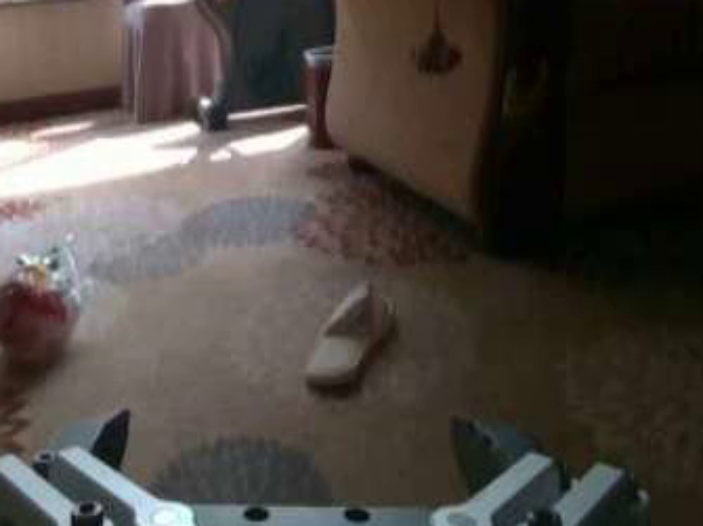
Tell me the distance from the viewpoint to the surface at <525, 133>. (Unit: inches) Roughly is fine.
57in
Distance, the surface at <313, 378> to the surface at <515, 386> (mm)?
300mm
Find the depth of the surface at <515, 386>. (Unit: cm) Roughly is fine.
107cm
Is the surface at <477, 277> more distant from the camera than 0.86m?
Yep
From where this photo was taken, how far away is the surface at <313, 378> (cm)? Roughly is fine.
107cm
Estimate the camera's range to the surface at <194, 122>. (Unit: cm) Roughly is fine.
296cm
